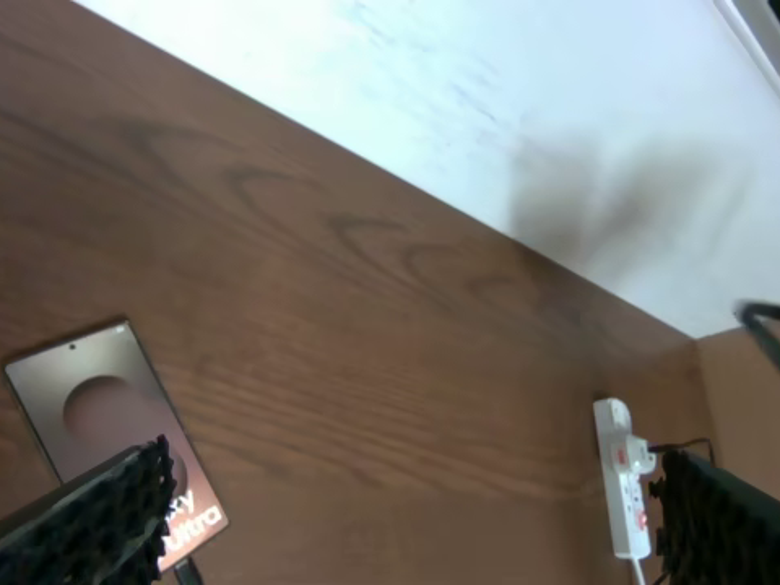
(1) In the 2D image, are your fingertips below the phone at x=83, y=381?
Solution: Yes
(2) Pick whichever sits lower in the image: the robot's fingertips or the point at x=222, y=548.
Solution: The point at x=222, y=548
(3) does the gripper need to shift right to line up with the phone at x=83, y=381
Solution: No
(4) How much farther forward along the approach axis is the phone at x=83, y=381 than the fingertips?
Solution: 21.1 centimetres
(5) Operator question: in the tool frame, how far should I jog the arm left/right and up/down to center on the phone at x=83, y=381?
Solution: Left by 22.5 centimetres; down by 13.0 centimetres
